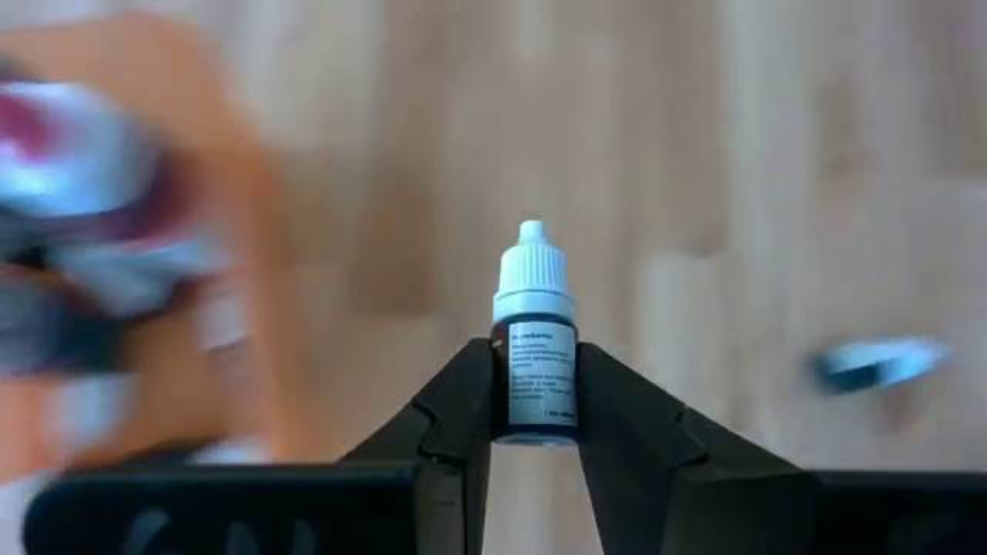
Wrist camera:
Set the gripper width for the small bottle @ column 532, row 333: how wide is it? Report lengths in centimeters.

1.6 cm

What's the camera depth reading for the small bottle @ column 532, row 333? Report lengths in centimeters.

9.6 cm

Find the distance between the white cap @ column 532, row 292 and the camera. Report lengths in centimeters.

10.0 cm

